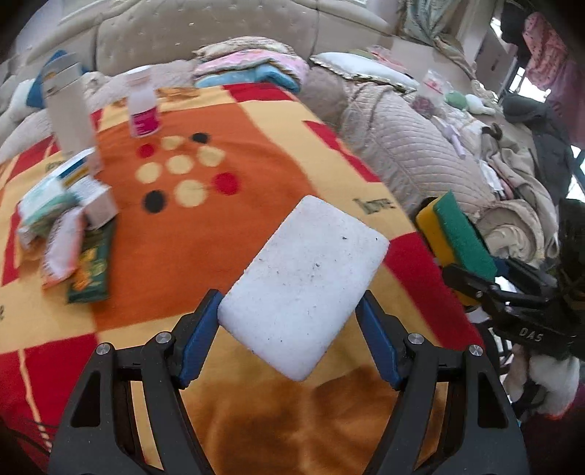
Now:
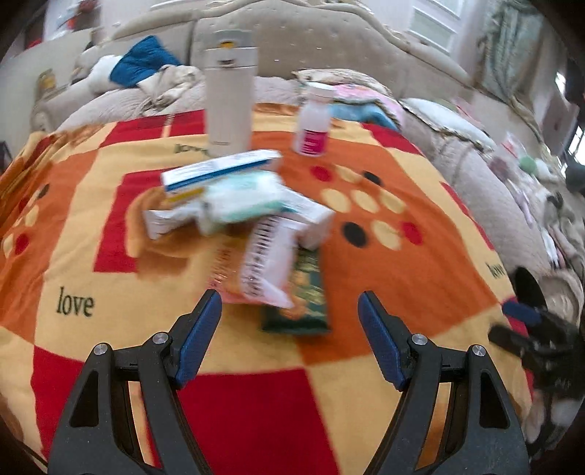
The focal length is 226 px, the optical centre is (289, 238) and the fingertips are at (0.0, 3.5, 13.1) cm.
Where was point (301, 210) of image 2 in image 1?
[87, 196]
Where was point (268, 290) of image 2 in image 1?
[53, 269]
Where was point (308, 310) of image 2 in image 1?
[90, 281]
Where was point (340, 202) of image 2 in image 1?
[152, 173]
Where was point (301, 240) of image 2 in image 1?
[87, 221]
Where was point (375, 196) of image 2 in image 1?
[194, 156]
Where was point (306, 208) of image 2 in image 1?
[90, 193]
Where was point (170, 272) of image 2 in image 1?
[33, 272]
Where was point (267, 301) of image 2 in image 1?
[54, 281]
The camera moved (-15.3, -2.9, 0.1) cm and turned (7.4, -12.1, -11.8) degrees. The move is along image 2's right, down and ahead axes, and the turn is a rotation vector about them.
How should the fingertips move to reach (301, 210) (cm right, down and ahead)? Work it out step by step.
Same point in image 1: (87, 196)
Lens distortion: too large to triangulate
Depth: about 17.9 cm
Right of the camera = (x - centre x) * depth / focal length = (301 - 289) * 17.9 / 226 = 1.0 cm
Down from the camera = (y - centre y) * depth / focal length = (210 - 238) * 17.9 / 226 = -2.2 cm
Offset = (right, down, depth) - fingertips = (1.0, -2.2, 17.9) - (0.0, 3.5, 13.1) = (1.0, -5.7, 4.8) cm
Would the fingertips close on that exact spot? no
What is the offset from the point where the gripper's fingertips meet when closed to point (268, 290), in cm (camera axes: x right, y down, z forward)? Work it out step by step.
Same point in image 1: (53, 269)
Lens distortion: too large to triangulate
Depth: about 13.8 cm
Right of the camera = (x - centre x) * depth / focal length = (268 - 289) * 13.8 / 226 = -1.3 cm
Down from the camera = (y - centre y) * depth / focal length = (290 - 238) * 13.8 / 226 = 3.2 cm
Offset = (right, down, depth) - fingertips = (-1.3, 3.2, 13.8) - (0.0, 3.5, 13.1) = (-1.3, -0.3, 0.7) cm
Would the fingertips close on that exact spot? maybe
